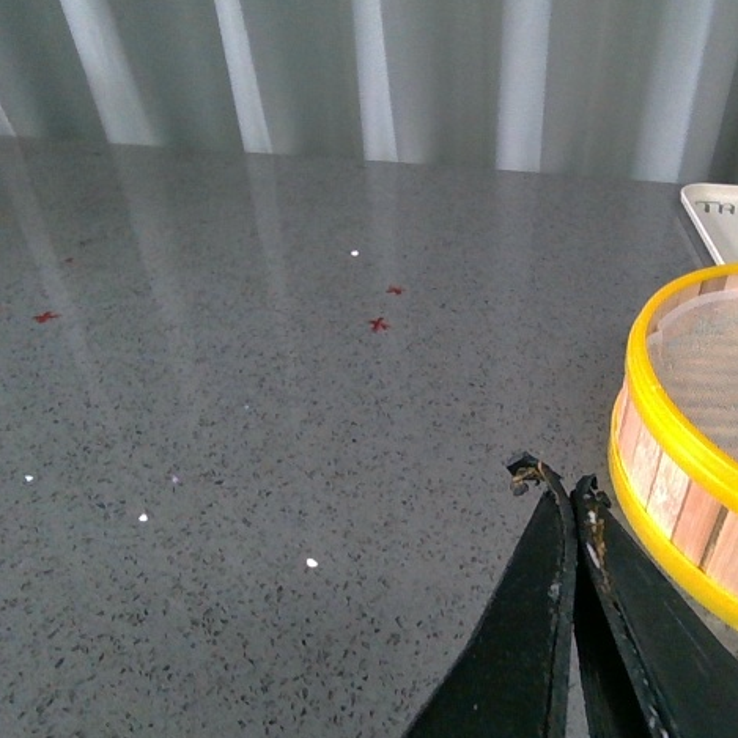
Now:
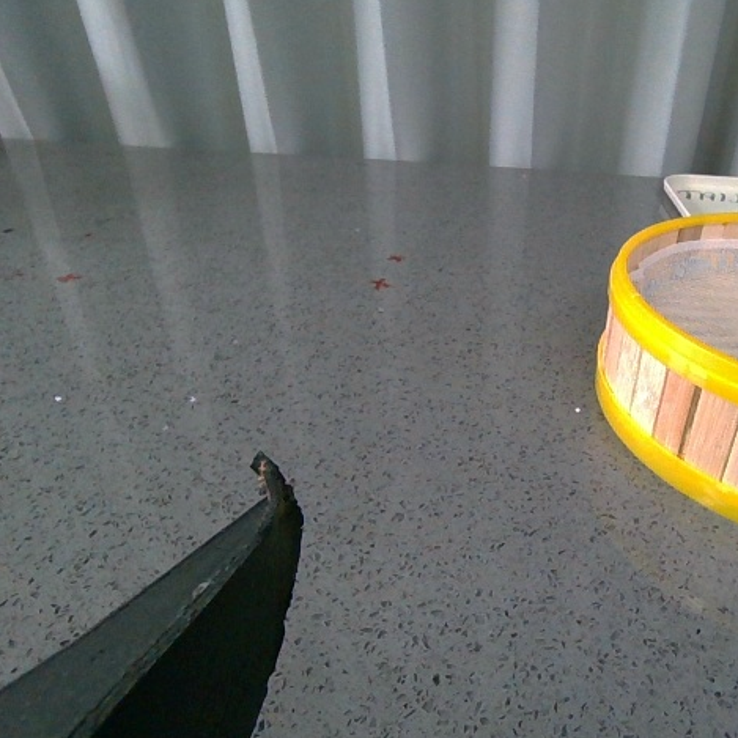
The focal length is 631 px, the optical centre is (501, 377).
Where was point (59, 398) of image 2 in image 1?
[30, 478]
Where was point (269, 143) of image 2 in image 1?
[264, 141]
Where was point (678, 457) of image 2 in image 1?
[699, 568]
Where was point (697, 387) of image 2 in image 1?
[724, 508]
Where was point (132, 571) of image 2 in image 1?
[101, 716]
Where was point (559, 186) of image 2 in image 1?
[569, 194]
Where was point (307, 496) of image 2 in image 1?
[295, 610]
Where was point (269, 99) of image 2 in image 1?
[263, 98]
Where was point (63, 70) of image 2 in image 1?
[45, 62]
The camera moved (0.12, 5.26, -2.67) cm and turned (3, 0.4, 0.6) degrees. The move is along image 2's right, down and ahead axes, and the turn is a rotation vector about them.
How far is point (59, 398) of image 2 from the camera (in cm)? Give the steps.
Match in image 1: (30, 478)
Lens distortion: small
Corrected for the turn = (30, 478) rotated by (-3, -0.4, -0.6) degrees = (20, 518)
Parallax in y = 518 − 398 = 120 px
Pixels from centre = 518 − 377 = 141 px
Depth = (focal length × move down − pixels from centre × move ahead) / parallax = (631 × 5.26 − 141 × (-2.67)) / 120 = (3319.06 − (-376.47)) / 120 = 3695.53 / 120 = 30.8 cm
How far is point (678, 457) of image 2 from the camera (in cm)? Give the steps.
Match in image 1: (699, 568)
Lens distortion: small
Corrected for the turn = (699, 568) rotated by (-3, -0.4, -0.6) degrees = (700, 602)
Parallax in y = 602 − 457 = 145 px
Pixels from centre = 602 − 377 = 225 px
Depth = (focal length × move down − pixels from centre × move ahead) / parallax = (631 × 5.26 − 225 × (-2.67)) / 145 = (3319.06 − (-600.75)) / 145 = 3919.81 / 145 = 27.0 cm
